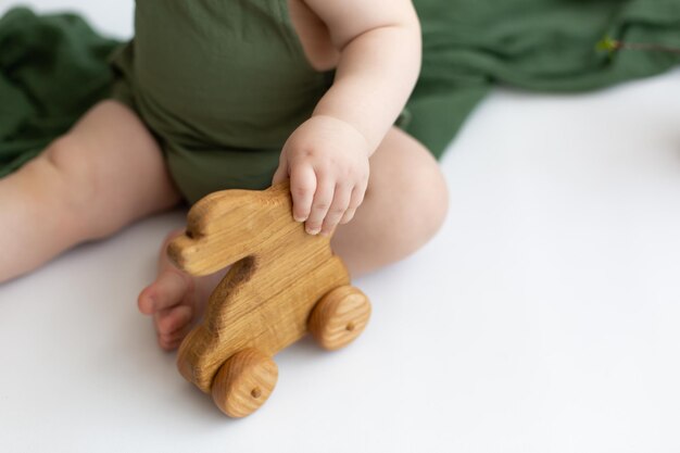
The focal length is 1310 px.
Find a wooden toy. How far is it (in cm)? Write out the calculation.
Pixel: (259, 293)
Endpoints: (250, 413), (267, 189)
Apparent size = sqrt((267 - 250)^2 + (413 - 189)^2) = 225 px
Physical size: about 15.5 cm
Distance from the camera = focal length * physical size / apparent size = 1310 * 15.5 / 225 = 90.2 cm
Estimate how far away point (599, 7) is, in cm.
130.5
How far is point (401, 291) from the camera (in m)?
1.02
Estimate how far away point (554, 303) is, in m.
1.00
